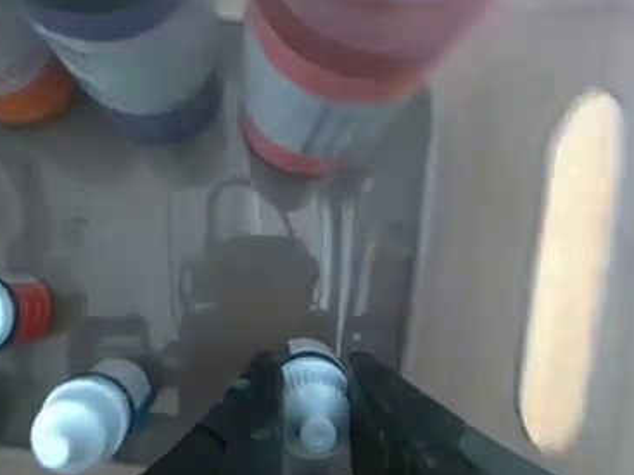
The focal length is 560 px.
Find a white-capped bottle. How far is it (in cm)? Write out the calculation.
Location: (90, 410)
Edges: (69, 380), (113, 454)
Size in pixels = √((113 − 69)² + (454 − 380)²) = 86 px
Physical size ≈ 1.7 cm
Distance from the camera = focal length × physical size ÷ size in pixels = 560 × 1.7 ÷ 86 = 11.1 cm
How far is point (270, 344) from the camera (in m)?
0.152
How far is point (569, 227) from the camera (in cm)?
15.7
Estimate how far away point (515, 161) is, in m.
0.156
